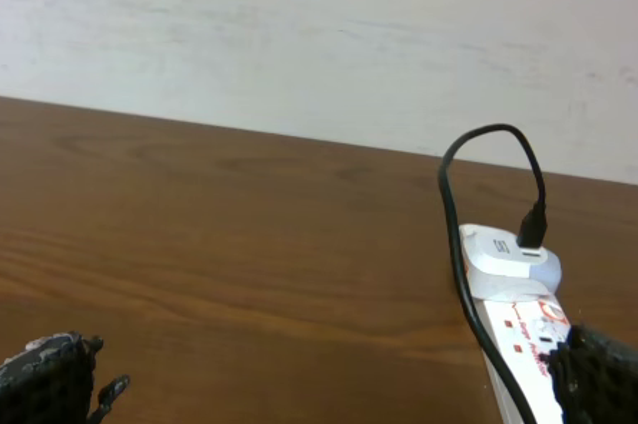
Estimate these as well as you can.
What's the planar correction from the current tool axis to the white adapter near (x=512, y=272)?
It's 140 mm to the right and 111 mm down in the gripper's frame.

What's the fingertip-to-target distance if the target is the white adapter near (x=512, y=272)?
About 277 mm straight-line.

